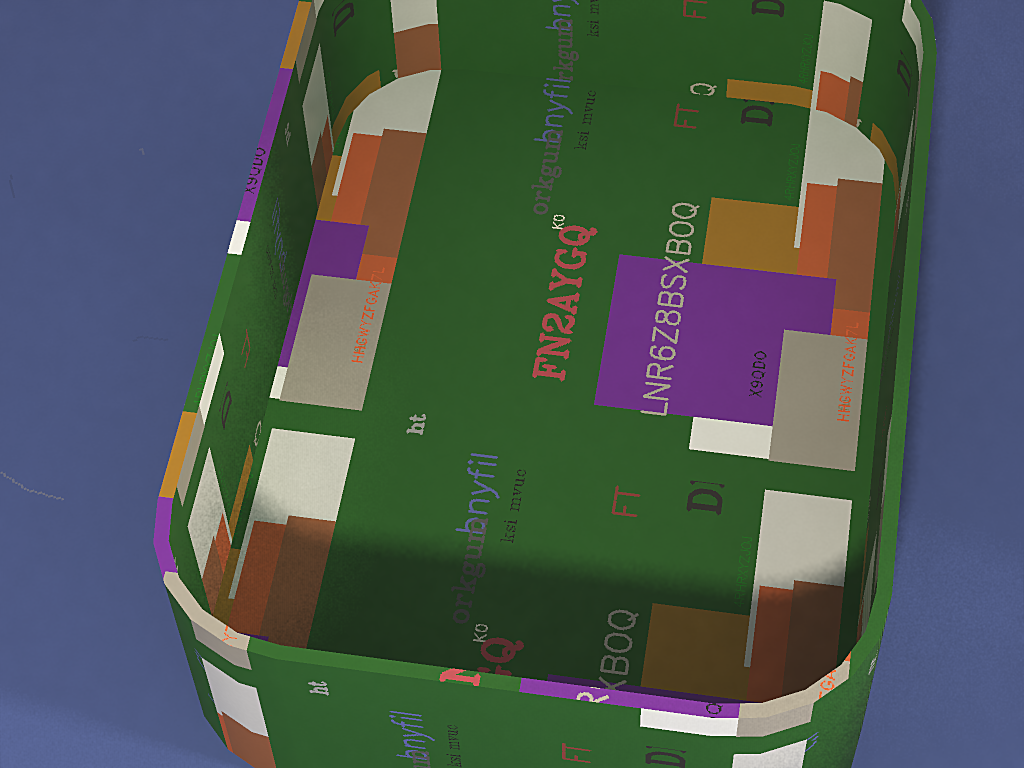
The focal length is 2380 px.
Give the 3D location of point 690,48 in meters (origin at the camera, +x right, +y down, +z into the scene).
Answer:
(0.040, -0.076, 0.539)

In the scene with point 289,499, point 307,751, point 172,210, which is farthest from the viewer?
point 172,210

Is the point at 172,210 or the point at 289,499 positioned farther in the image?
the point at 172,210

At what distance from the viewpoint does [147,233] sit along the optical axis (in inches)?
21.13

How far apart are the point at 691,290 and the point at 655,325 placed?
12 millimetres

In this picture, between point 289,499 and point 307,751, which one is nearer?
point 307,751

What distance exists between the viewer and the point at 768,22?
0.528 metres

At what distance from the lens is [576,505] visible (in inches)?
19.32

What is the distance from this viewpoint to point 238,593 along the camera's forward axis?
1.579 feet

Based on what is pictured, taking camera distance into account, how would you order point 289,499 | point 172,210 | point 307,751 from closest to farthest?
1. point 307,751
2. point 289,499
3. point 172,210

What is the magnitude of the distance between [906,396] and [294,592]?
13.0 cm

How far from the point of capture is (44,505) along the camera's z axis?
1.632 feet

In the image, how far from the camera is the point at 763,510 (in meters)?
0.489

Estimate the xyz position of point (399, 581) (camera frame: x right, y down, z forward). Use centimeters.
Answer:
(-2.3, 4.0, 48.2)

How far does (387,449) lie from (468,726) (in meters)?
0.089

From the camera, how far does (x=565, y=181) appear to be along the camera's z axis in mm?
538

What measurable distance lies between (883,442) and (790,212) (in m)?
0.088

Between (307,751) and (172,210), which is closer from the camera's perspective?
(307,751)

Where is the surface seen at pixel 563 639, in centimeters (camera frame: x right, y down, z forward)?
(1.0, 5.1, 47.4)

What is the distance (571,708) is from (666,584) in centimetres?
7.2

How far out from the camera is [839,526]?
0.487 meters

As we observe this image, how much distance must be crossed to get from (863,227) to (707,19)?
0.190ft

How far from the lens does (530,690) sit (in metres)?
0.411
